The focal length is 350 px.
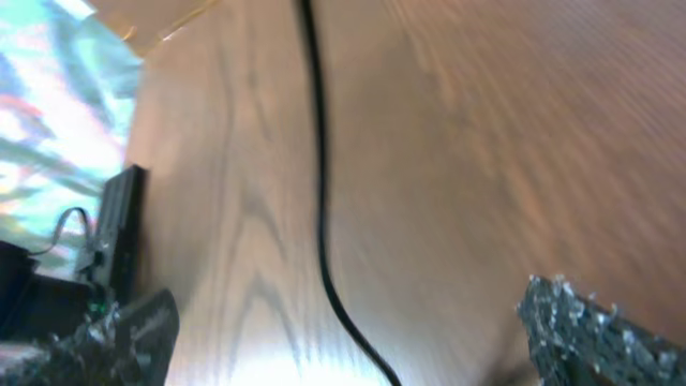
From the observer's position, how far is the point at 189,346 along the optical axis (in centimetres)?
31.5

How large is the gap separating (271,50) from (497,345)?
17.31 inches

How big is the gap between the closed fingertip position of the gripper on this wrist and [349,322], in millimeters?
173

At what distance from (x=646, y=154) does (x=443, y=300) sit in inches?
6.22

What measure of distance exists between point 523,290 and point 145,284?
14.66 inches

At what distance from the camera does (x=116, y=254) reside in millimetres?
387

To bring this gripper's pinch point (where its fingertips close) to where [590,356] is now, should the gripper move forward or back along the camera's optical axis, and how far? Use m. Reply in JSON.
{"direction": "back", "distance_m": 0.025}

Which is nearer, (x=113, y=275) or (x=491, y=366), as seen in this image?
(x=491, y=366)

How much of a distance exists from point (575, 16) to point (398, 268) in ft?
0.835

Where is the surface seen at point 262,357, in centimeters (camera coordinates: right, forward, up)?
(-6.2, 27.6, -13.2)

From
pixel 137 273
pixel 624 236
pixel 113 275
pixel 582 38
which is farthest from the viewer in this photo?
pixel 137 273

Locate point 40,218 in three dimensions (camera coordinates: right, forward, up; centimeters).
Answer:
(-90.8, 104.4, -8.1)

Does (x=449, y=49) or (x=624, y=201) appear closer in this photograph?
(x=624, y=201)

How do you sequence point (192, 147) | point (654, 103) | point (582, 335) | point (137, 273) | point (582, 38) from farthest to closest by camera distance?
point (192, 147), point (137, 273), point (582, 38), point (654, 103), point (582, 335)

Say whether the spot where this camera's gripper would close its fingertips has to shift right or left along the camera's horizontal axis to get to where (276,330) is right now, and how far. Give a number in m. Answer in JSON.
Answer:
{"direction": "left", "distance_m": 0.052}

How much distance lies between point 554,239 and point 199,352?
0.976ft

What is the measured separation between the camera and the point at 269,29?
0.511 m

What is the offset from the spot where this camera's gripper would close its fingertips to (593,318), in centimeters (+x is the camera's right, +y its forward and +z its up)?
(5.3, -2.3, 0.8)

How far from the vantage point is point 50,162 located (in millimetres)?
901

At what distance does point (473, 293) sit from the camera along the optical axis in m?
0.227

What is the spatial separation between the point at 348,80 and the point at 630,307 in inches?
11.95

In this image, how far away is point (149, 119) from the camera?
1.840ft

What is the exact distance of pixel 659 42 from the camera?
24.5cm

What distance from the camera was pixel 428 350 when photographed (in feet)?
0.736

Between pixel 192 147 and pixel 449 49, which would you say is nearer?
pixel 449 49

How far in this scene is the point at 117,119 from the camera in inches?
33.00

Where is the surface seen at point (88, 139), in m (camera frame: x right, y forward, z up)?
(-0.635, 0.871, 0.130)
